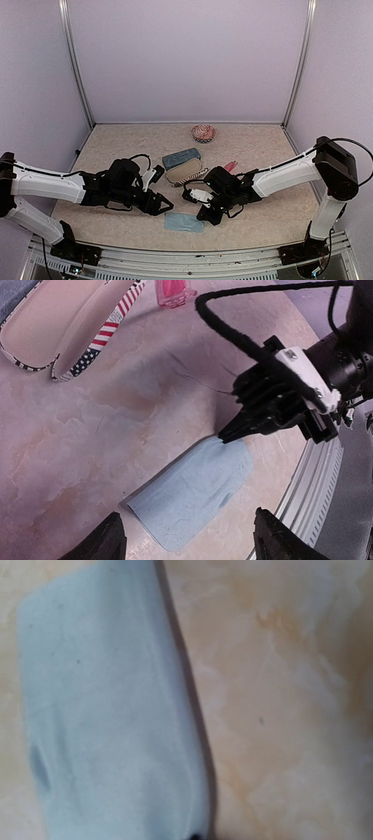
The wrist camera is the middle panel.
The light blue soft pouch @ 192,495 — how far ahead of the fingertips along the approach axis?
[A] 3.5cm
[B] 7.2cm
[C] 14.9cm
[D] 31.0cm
[B] 7.2cm
